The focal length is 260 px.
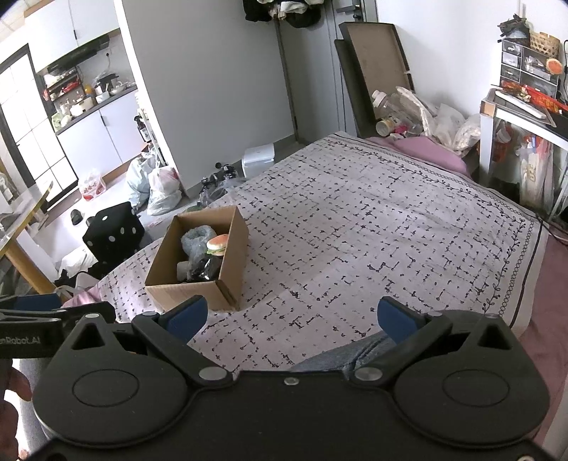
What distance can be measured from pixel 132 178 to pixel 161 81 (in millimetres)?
690

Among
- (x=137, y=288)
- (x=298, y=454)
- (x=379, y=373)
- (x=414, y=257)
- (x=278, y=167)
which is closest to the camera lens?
(x=298, y=454)

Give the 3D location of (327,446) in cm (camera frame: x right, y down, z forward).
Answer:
(0.6, 3.8, 3.5)

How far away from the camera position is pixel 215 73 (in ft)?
4.273

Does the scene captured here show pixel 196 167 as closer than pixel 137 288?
No

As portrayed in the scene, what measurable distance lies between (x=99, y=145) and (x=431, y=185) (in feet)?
8.666

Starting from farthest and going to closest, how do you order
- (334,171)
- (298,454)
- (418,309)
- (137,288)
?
1. (334,171)
2. (137,288)
3. (418,309)
4. (298,454)

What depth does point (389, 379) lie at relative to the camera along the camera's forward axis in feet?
0.173

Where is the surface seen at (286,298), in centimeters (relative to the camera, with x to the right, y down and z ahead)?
(-0.9, 11.0, 44.5)

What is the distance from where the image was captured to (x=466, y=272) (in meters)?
0.404

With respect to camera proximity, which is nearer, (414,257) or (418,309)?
(418,309)

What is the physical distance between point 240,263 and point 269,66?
151.4cm

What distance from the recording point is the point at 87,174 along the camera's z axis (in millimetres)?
1917

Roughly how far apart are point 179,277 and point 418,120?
904mm

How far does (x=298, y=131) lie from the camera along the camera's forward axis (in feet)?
6.132

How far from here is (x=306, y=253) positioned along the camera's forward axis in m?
0.521

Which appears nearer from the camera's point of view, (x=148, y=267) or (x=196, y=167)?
(x=148, y=267)

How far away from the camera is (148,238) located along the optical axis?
4.489 feet

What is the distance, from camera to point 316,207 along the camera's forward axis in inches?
24.41

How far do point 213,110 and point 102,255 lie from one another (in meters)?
1.059

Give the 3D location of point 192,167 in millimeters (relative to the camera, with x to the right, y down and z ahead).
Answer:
(-609, -410, 1525)

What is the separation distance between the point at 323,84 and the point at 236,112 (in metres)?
0.565

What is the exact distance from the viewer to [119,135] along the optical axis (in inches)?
79.15
